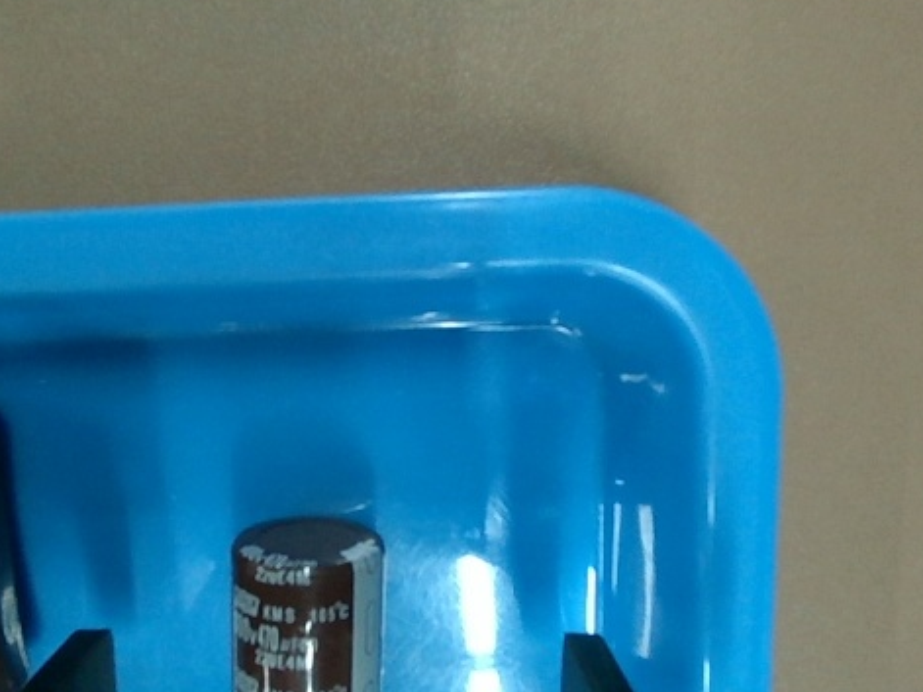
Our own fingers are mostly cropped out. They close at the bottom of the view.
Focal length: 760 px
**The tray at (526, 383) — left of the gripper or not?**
No.

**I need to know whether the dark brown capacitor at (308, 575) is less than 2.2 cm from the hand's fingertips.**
No.

